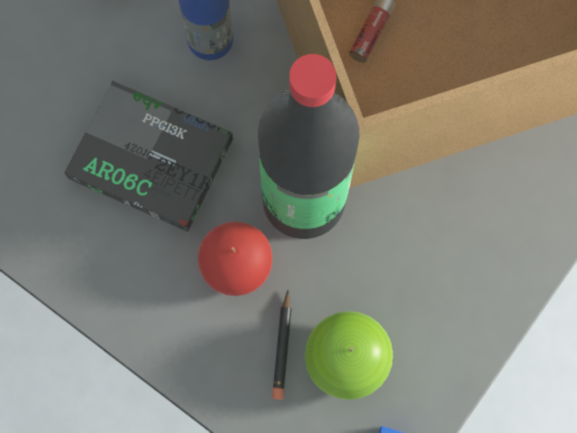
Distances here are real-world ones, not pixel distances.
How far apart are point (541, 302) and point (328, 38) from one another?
1.033 ft

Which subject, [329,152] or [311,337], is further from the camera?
[311,337]

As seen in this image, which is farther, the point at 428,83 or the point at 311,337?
the point at 428,83

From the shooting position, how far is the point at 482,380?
947mm

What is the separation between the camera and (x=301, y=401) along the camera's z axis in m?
0.941

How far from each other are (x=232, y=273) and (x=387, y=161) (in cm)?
16.8

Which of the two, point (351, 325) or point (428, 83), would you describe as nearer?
point (351, 325)

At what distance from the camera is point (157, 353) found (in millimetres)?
951

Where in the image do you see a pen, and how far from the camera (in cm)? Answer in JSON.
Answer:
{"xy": [282, 349], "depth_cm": 94.3}

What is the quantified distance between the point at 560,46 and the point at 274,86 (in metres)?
0.273

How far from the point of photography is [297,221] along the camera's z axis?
0.916 metres

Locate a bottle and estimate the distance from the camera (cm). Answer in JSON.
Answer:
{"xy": [306, 152], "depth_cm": 77.0}

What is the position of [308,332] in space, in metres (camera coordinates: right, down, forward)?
(0.018, 0.103, 0.956)

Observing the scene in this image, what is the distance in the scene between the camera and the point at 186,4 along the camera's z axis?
924 mm

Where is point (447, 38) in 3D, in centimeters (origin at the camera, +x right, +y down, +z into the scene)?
(15.1, -16.9, 102.3)

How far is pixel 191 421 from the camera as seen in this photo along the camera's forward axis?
1.530 meters

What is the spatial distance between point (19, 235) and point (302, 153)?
33.1 cm

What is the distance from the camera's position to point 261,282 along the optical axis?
93.1 centimetres

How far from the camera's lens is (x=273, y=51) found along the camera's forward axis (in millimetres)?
1022
